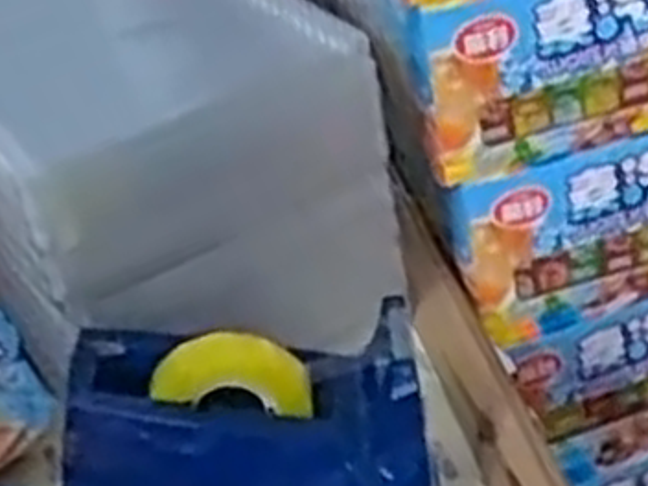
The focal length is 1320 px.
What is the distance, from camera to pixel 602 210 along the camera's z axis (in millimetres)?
604

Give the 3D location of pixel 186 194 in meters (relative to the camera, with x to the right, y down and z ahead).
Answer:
(-0.052, -0.019, 0.508)

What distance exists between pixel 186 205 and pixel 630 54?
0.205 meters

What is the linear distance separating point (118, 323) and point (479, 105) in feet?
0.579

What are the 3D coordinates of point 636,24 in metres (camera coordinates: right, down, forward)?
(0.134, -0.094, 0.559)

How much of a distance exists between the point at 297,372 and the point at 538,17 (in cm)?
18.4

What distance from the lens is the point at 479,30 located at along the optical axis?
543mm

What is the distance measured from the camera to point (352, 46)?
0.518 meters

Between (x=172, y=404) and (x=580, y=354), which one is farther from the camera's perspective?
(x=580, y=354)

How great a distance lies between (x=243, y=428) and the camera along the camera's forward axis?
1.580 ft

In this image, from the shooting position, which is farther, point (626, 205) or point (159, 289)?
point (626, 205)

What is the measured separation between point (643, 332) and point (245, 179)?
0.235 meters

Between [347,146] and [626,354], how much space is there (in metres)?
0.205

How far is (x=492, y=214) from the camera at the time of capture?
59.3 centimetres

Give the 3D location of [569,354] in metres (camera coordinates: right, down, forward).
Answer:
(0.119, 0.054, 0.639)

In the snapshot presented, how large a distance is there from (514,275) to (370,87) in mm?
135

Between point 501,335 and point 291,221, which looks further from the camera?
point 501,335

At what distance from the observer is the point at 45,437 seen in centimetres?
55.8

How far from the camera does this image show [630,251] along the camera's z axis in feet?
2.034

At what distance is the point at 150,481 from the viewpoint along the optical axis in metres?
0.496

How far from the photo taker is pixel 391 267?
57.0 cm

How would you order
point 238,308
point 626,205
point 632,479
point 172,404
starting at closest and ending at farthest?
point 172,404
point 238,308
point 626,205
point 632,479

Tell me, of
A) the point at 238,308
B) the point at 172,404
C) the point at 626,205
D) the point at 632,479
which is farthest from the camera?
the point at 632,479
